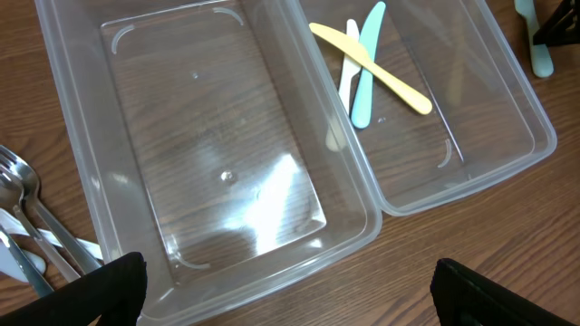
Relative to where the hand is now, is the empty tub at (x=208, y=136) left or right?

left

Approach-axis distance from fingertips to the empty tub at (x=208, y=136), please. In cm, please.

22.1

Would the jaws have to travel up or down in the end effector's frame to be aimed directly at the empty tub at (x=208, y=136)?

down

